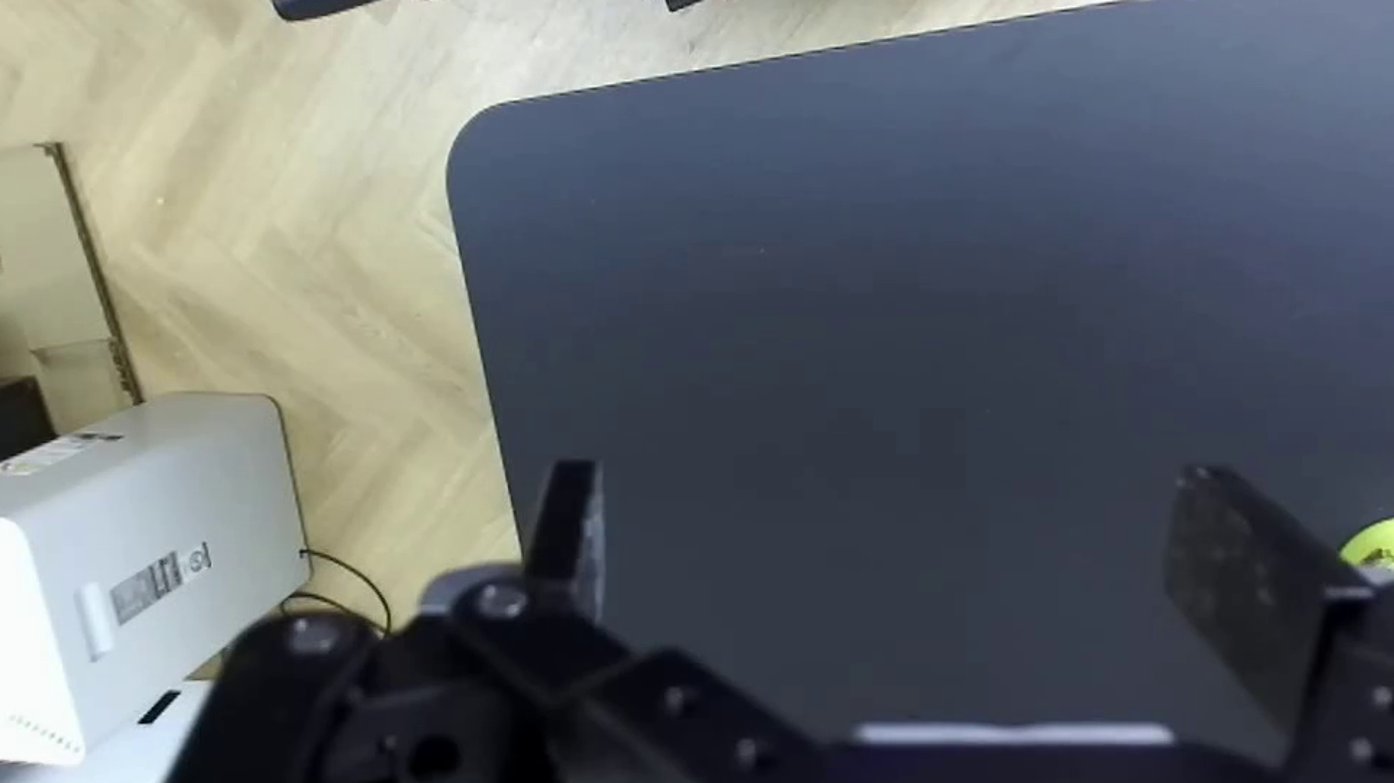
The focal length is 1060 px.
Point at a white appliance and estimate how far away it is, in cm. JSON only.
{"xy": [86, 566], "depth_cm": 131.8}
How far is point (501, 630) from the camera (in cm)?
11.0
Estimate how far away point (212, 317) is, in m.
1.670
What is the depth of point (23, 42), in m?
1.609
